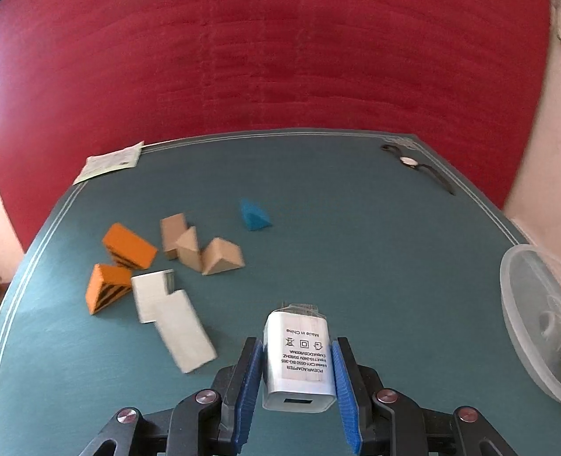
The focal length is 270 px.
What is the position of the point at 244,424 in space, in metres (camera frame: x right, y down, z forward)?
(-0.012, 0.057, 0.065)

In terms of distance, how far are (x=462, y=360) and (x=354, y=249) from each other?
0.16 meters

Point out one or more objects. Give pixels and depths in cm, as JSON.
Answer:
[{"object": "wristwatch", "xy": [417, 164], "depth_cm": 44.0}]

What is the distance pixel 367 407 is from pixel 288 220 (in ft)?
0.85

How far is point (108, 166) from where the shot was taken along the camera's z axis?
459mm

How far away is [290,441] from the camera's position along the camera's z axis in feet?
0.45

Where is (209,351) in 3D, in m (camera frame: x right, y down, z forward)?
(-0.055, 0.091, 0.184)

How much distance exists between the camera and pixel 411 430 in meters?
0.05

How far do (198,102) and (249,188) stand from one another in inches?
11.61

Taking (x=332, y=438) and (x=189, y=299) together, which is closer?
(x=332, y=438)

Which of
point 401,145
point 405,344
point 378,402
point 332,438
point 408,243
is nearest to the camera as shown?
point 378,402

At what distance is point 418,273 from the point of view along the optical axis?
0.25m

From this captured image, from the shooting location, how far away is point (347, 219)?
1.048 ft

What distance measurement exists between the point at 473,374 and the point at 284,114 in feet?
1.86

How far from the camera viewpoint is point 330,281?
24.5 cm

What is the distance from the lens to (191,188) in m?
0.38

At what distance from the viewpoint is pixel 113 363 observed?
0.573 ft

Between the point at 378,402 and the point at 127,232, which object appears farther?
the point at 127,232
